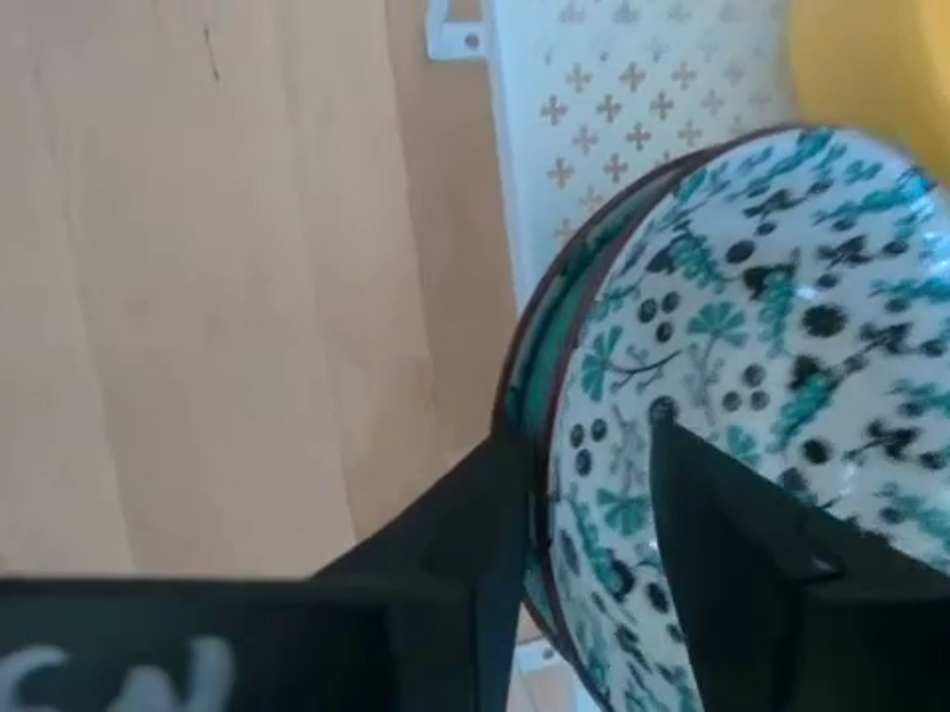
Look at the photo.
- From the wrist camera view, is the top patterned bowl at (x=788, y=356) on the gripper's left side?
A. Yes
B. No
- B. No
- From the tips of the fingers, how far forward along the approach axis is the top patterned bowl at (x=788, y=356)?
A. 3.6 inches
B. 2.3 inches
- B. 2.3 inches
